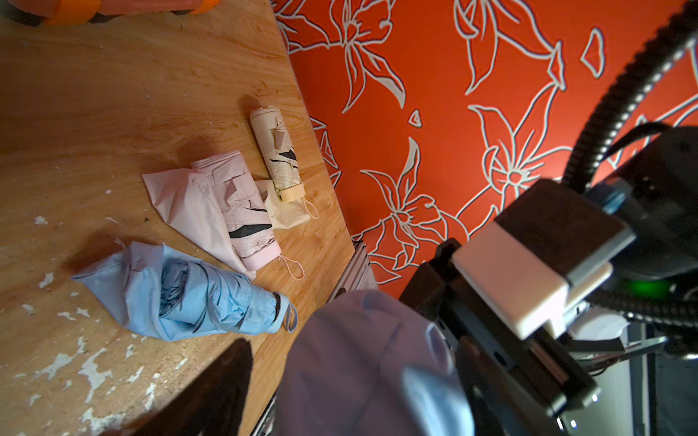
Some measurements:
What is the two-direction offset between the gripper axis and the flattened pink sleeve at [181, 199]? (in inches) Left by 7.4 in / down by 0.9 in
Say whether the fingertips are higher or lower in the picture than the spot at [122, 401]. Higher
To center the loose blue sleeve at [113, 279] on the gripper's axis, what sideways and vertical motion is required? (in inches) Left by 7.9 in / down by 2.1 in
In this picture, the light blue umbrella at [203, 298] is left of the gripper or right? Left
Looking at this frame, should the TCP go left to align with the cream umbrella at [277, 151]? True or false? True
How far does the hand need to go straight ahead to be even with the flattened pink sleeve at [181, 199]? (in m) About 0.181 m
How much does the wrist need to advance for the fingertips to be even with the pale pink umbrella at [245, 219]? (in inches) About 9.1 in
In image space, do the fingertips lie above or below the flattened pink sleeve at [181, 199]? Below
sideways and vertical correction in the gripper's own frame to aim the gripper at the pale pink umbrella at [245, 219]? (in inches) Left by 5.8 in / down by 2.8 in
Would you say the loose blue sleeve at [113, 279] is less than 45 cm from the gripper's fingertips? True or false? True
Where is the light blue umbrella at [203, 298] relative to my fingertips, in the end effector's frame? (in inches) Left by 6.0 in / down by 3.9 in / forward by 4.9 in
